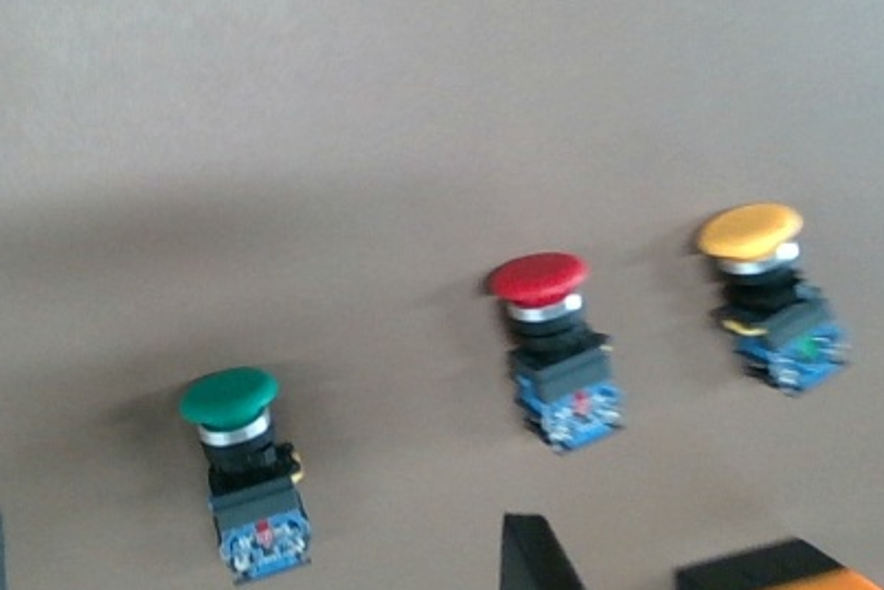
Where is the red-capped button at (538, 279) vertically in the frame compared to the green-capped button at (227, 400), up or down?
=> up
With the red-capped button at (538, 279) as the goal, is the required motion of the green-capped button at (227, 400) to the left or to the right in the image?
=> right
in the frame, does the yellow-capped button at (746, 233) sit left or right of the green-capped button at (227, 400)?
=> right
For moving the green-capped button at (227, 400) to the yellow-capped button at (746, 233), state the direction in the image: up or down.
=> up
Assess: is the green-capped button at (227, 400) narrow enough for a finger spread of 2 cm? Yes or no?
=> no
